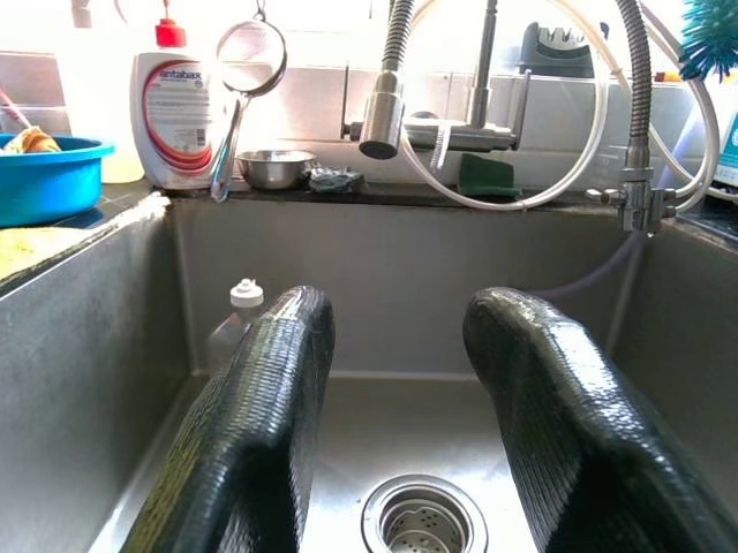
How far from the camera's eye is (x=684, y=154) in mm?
517

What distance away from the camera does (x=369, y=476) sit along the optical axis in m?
0.448

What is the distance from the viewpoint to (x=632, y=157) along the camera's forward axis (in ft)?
1.228

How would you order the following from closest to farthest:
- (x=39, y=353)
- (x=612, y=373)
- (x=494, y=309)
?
1. (x=612, y=373)
2. (x=494, y=309)
3. (x=39, y=353)

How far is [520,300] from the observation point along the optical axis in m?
0.084

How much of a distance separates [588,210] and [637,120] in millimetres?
151

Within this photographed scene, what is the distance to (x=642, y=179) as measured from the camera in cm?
37.5

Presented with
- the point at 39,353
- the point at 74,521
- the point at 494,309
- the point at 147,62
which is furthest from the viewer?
the point at 147,62

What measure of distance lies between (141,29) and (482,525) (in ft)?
1.848

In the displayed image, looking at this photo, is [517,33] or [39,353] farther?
[517,33]

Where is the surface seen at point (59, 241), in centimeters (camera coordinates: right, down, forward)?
(-21.6, -2.4, 31.6)

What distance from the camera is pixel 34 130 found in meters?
0.414

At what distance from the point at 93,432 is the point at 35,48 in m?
0.395

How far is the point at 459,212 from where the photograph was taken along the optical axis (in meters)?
0.502

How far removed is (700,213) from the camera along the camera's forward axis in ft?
1.574

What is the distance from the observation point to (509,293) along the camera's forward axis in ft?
0.293

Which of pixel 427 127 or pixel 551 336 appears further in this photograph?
pixel 427 127

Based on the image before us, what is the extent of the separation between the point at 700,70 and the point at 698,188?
9.7 cm

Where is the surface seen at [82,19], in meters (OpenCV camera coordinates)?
(-0.285, -0.252, 0.450)

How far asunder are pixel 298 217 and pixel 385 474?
0.280 m

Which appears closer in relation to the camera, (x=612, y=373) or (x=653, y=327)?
(x=612, y=373)

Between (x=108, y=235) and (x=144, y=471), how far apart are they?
215 mm

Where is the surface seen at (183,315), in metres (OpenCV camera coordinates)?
(-0.213, 0.044, 0.518)
